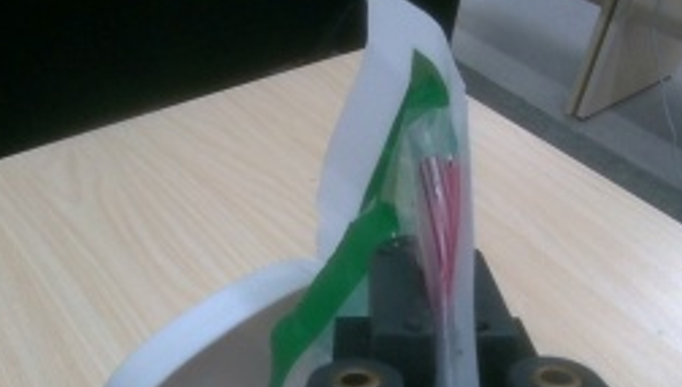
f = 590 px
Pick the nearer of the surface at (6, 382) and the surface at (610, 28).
In this photo, of the surface at (6, 382) and the surface at (610, 28), the one closer to the camera is the surface at (6, 382).
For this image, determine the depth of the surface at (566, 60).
Seen from the camera, the surface at (566, 60) lies at a depth of 2.152 metres.
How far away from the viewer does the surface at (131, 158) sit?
From the viewpoint of this photo, the surface at (131, 158) is 0.471 metres away.
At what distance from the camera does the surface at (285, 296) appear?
The surface at (285, 296) has a depth from the camera of 0.126 metres.
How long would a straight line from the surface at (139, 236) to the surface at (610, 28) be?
From the surface at (139, 236) to the surface at (610, 28) it is 1.604 metres.
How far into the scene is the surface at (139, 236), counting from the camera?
From where the picture was taken, the surface at (139, 236) is about 0.405 metres away.
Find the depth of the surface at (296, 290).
In camera coordinates, the surface at (296, 290) has a depth of 0.130 metres.
